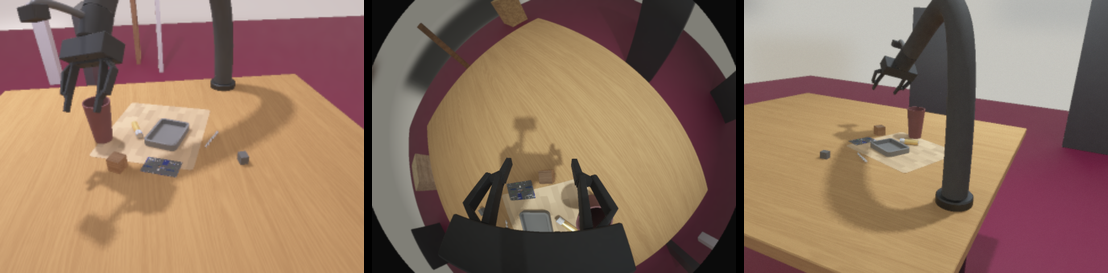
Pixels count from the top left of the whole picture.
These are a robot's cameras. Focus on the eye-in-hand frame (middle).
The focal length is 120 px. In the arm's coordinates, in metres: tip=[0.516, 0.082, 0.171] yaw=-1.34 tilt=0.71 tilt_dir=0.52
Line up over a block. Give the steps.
Block: pixel (546, 176)
Spot straight below the gripper: (559, 161)
Gap right in the picture ≈ -0.027 m
Gap up in the picture ≈ -0.037 m
Picture right, in the arm's axes = (cos(yaw), sin(yaw)) = (cos(-1.34), sin(-1.34)) = (0.229, -0.973)
Picture up, in the arm's axes = (-sin(yaw), cos(yaw)) = (0.973, 0.229)
Move = gap right × picture right + gap up × picture up = -0.027 × (0.229, -0.973) + (-0.037) × (0.973, 0.229) = (-0.042, 0.018) m
Target = tip + move = (0.516, 0.082) + (-0.042, 0.018) = (0.474, 0.100) m
Length of the move = √((-0.042)² + 0.018²) = 0.046 m
Lined up before the move (within 0.02 m)? 0.046 ≥ 0.02, so no
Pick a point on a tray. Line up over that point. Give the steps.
Tray: pixel (536, 220)
Spot straight below the gripper: (559, 161)
Gap right in the picture ≈ -0.067 m
Gap up in the picture ≈ -0.178 m
Picture right, in the arm's axes = (cos(yaw), sin(yaw)) = (cos(-1.34), sin(-1.34)) = (0.229, -0.973)
Picture up, in the arm's axes = (-sin(yaw), cos(yaw)) = (0.973, 0.229)
Move = gap right × picture right + gap up × picture up = -0.067 × (0.229, -0.973) + (-0.178) × (0.973, 0.229) = (-0.189, 0.024) m
Target = tip + move = (0.516, 0.082) + (-0.189, 0.024) = (0.327, 0.106) m
Length of the move = √((-0.189)² + 0.024²) = 0.191 m
Lined up before the move (within 0.02 m)? 0.191 ≥ 0.02, so no
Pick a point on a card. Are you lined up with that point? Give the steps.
Card: pixel (521, 190)
Spot straight below the gripper: (559, 161)
Gap right in the picture ≈ -0.112 m
Gap up in the picture ≈ -0.089 m
Picture right, in the arm's axes = (cos(yaw), sin(yaw)) = (cos(-1.34), sin(-1.34)) = (0.229, -0.973)
Picture up, in the arm's axes = (-sin(yaw), cos(yaw)) = (0.973, 0.229)
Move = gap right × picture right + gap up × picture up = -0.112 × (0.229, -0.973) + (-0.089) × (0.973, 0.229) = (-0.112, 0.089) m
Target = tip + move = (0.516, 0.082) + (-0.112, 0.089) = (0.404, 0.171) m
Length of the move = √((-0.112)² + 0.089²) = 0.143 m
Lined up (within 0.02 m)? 0.143 ≥ 0.02, so no
